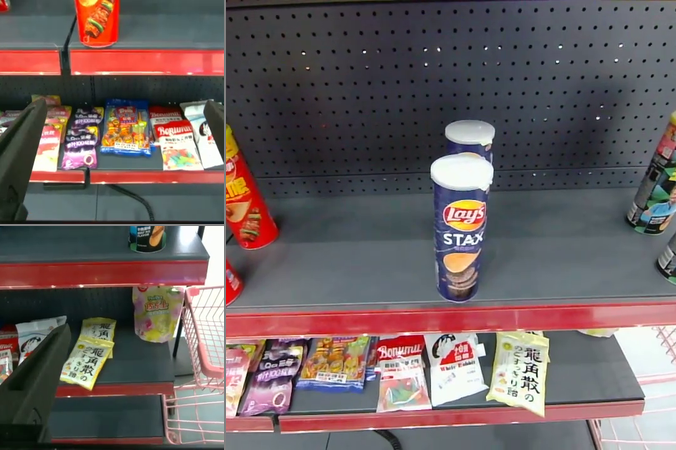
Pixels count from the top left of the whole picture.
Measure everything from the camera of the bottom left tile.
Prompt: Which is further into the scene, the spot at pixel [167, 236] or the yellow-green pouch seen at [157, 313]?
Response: the yellow-green pouch seen at [157, 313]

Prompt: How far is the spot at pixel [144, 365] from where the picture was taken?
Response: roughly 0.684 m

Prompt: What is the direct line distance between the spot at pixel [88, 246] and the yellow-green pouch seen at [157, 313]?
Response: roughly 0.380 m

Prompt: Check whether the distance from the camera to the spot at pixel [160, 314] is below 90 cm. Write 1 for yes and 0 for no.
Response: 1

